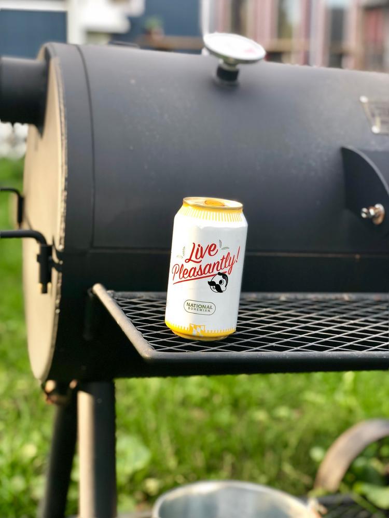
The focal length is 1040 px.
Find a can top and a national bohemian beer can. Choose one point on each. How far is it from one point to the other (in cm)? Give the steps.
Can top: at (212, 204), depth ≈ 92.8 cm
National bohemian beer can: at (206, 268), depth ≈ 89.6 cm
Gap across the image ≈ 5.7 cm
Depth gap = 92.8 - 89.6 = 3.2 cm
Total distance = √(gap across the image² + depth gap²) = √(5.7² + 3.2²) = 6.5 cm
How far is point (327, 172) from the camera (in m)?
1.149
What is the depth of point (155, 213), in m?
1.089
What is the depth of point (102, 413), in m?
1.126
